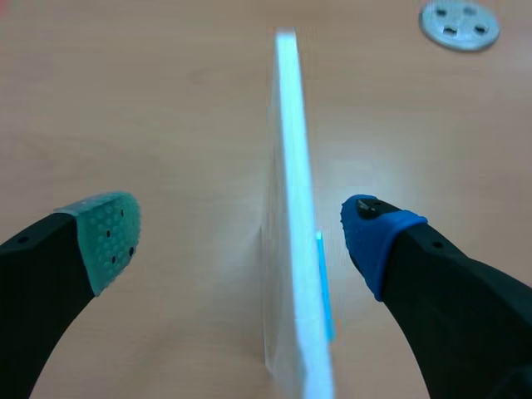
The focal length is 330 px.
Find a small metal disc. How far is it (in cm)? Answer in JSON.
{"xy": [459, 22], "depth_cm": 34.8}
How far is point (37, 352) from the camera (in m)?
0.08
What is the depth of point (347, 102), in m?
0.29
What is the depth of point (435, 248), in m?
0.09
